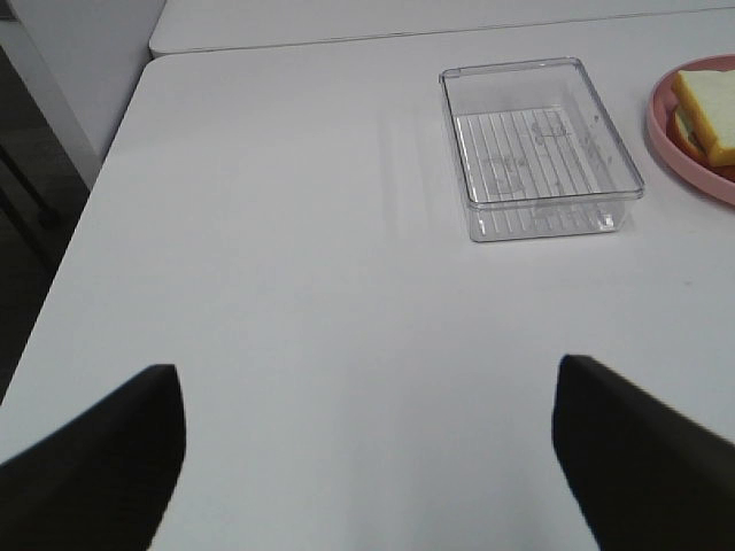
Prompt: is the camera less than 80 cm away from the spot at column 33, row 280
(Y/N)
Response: N.

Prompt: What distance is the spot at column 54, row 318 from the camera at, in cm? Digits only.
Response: 44.9

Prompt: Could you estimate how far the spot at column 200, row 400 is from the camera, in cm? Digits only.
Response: 39.3

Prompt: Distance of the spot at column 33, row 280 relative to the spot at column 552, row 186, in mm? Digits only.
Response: 1462

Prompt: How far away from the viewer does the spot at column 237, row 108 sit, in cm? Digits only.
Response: 61.9

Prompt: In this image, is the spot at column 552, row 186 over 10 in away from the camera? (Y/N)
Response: Y.

